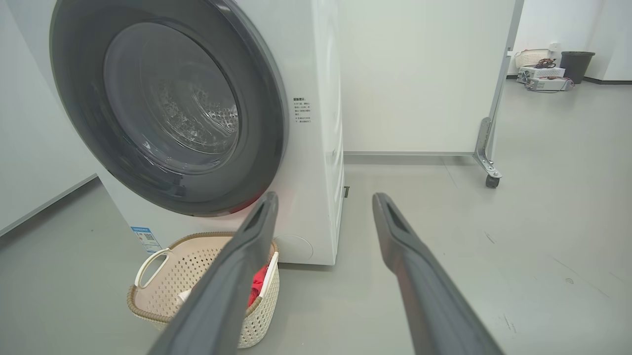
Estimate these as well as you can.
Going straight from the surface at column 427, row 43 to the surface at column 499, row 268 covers 29 inches.
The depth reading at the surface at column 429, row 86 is 35 inches.
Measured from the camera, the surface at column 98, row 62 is 17 inches away.
